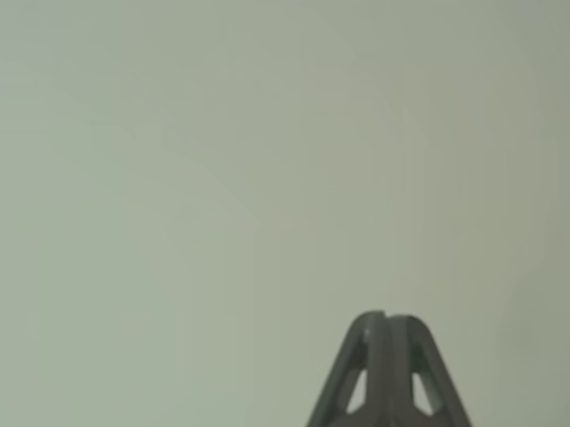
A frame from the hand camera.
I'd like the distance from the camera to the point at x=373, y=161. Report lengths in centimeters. 74.2
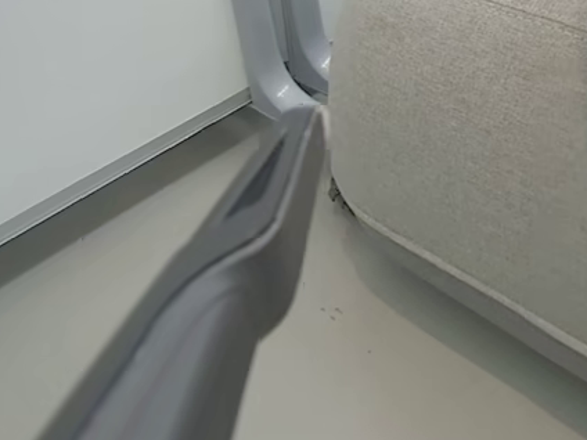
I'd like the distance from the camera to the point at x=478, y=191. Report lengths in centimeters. 44.6
